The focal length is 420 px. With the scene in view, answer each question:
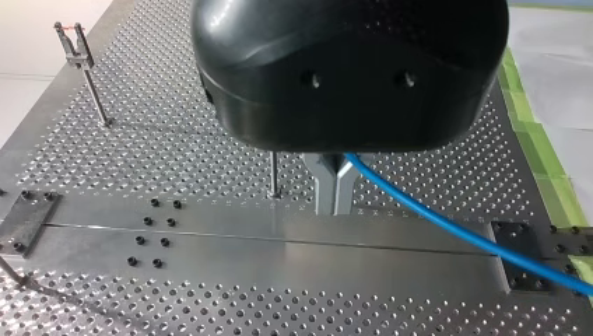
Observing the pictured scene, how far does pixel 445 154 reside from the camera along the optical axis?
0.66 metres

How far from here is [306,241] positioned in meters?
0.54

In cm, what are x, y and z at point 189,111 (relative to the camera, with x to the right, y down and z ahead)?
(-18.3, -10.9, 70.6)

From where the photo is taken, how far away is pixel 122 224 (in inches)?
21.63

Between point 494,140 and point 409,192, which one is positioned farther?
point 494,140

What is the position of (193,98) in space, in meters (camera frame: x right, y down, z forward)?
(-0.182, -0.134, 0.729)

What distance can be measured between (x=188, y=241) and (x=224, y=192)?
89mm

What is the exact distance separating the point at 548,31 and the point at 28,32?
1.84 metres

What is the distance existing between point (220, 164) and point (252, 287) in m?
0.21

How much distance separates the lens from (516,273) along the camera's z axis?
51.2cm

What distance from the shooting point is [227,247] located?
0.53 metres

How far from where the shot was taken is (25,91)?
1.83 metres

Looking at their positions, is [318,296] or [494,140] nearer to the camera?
[318,296]

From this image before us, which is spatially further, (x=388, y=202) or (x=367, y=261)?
(x=388, y=202)

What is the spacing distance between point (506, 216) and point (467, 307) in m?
0.16

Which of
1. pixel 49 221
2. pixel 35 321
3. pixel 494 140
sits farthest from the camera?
pixel 494 140

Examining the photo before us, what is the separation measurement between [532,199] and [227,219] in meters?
0.42

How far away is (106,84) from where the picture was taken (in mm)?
748

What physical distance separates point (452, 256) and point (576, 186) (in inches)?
9.53

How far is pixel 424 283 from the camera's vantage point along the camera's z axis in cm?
50.5

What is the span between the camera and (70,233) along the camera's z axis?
0.54 metres

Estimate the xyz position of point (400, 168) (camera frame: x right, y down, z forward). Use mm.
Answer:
(149, -13, 631)

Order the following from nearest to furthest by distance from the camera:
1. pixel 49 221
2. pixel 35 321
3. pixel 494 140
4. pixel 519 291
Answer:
pixel 35 321 < pixel 519 291 < pixel 49 221 < pixel 494 140
